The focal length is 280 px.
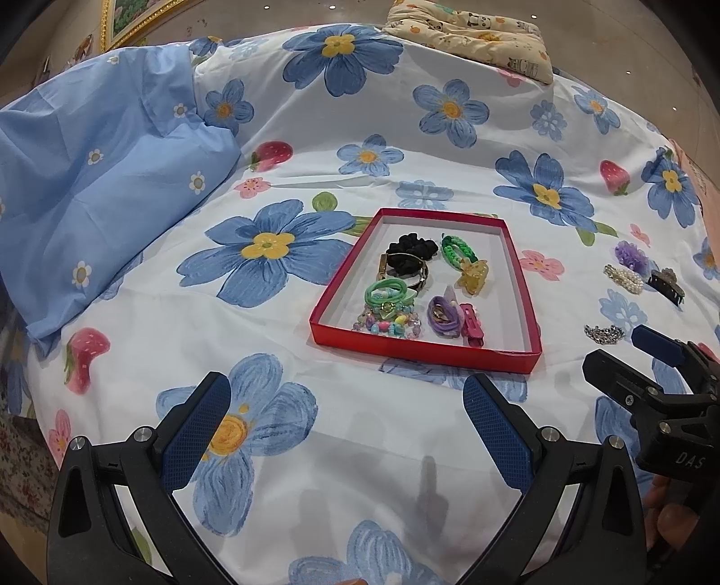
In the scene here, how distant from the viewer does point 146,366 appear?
21.9cm

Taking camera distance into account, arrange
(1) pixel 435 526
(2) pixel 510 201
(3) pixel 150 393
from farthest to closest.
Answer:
(2) pixel 510 201 > (3) pixel 150 393 > (1) pixel 435 526

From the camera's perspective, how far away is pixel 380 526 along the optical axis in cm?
11.2

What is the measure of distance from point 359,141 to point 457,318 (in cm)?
50.2

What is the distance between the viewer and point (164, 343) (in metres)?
0.251

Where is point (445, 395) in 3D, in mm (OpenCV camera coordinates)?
(69, 70, 178)

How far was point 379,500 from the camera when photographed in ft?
0.401

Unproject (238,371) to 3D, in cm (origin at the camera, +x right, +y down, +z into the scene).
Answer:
(-8.6, 5.9, 20.1)

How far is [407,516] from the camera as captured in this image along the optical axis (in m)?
0.115

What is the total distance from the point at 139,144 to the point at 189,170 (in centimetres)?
20.7

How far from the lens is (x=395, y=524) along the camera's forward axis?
0.370ft

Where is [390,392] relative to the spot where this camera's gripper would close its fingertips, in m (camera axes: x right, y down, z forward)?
(0.030, 0.031, 0.051)

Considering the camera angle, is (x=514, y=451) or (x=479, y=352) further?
(x=479, y=352)

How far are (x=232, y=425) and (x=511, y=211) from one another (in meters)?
0.543

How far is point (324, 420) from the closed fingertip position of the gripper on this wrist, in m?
0.048

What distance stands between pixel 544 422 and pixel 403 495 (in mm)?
122

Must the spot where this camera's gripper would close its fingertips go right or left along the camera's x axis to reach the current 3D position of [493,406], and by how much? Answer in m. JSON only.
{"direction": "right", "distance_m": 0.050}

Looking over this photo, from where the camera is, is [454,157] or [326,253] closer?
[326,253]

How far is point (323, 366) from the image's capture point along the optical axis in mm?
203

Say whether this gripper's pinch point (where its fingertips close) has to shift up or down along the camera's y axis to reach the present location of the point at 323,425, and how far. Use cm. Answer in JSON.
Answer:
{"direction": "down", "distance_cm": 4.2}

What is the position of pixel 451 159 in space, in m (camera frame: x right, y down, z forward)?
(0.237, -0.310, 0.545)

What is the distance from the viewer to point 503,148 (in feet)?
1.652

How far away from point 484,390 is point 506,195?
0.548 metres

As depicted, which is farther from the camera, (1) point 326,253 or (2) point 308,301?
(1) point 326,253

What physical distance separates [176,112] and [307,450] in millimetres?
855

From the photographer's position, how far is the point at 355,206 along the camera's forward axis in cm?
49.4

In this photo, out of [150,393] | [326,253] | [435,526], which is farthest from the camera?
[326,253]
